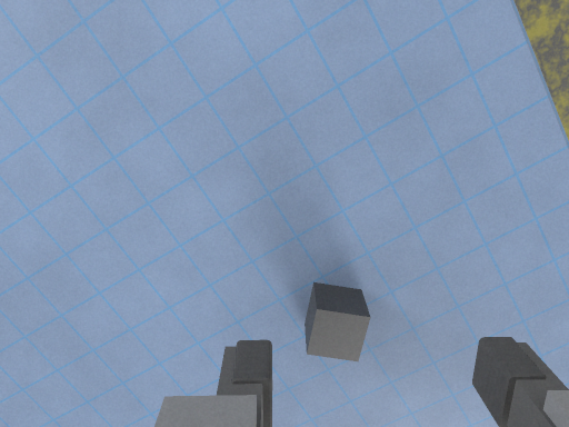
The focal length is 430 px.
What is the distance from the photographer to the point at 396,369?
182mm

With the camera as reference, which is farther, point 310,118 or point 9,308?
point 9,308

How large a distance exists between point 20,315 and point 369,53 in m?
0.17

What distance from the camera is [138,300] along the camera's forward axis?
0.17 metres

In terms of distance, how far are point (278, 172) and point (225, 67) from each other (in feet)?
0.13

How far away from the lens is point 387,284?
16.8 cm

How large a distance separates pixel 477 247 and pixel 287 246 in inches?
2.82

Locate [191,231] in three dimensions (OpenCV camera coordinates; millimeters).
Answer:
(-35, 7, 161)

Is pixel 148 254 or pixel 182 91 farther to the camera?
pixel 148 254

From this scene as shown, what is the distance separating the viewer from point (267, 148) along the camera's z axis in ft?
0.49

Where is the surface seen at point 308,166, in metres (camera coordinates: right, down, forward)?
(0.008, -0.017, 0.152)

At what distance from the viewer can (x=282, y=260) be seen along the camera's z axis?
16.5 centimetres

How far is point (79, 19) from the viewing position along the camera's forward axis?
0.14m

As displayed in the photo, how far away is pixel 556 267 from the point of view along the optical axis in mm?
165

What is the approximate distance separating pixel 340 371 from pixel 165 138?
0.388 ft

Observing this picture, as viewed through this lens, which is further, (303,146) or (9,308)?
(9,308)

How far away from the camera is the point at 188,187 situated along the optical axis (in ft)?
0.51
